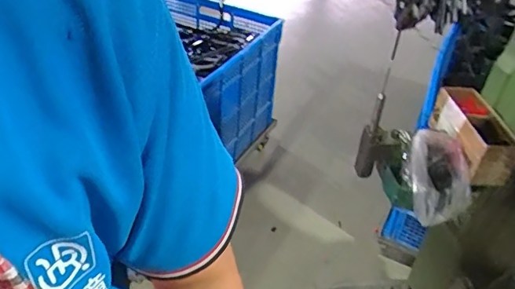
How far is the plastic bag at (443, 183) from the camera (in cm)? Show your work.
Edge pixels: (427, 128), (439, 224)
True size ≈ 18.8 cm
Size in the image = sqrt((439 - 427)^2 + (224 - 128)^2) = 97 px
Focal length ≈ 470 px
Distance = focal length * true size / size in the image = 470 * 18.8 / 97 = 91.1 cm
